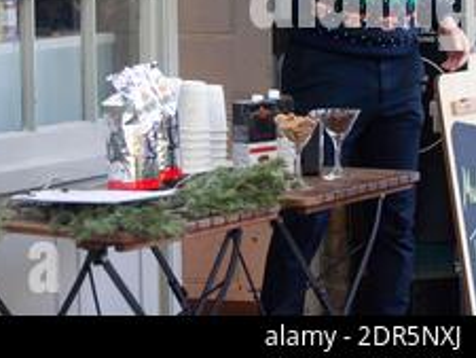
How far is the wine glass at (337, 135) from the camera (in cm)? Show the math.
Edge pixels: (328, 108), (338, 178)
True size ≈ 20.9 cm
Size in the image = √((338 - 328)² + (178 - 108)²) = 71 px
Focal length ≈ 2050 px
Distance = focal length × true size / size in the image = 2050 × 20.9 / 71 = 603.5 cm
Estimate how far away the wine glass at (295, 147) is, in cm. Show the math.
Edge pixels: (313, 116), (294, 180)
True size ≈ 19.1 cm
Size in the image = √((313 - 294)² + (180 - 116)²) = 67 px
Distance = focal length × true size / size in the image = 2050 × 19.1 / 67 = 584.4 cm
